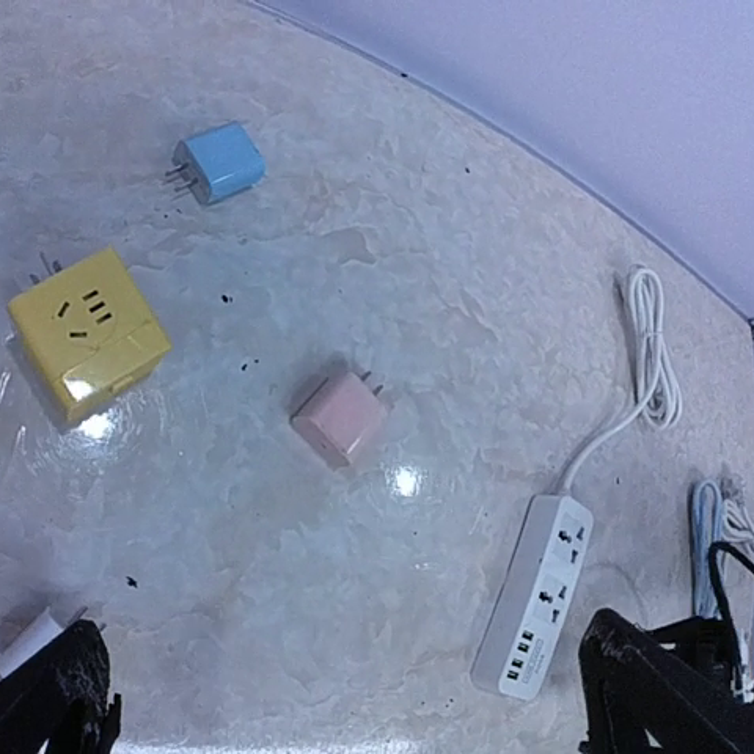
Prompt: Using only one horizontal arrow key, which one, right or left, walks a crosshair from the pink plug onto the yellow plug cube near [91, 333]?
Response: left

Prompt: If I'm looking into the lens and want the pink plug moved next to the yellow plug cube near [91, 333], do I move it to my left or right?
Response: right

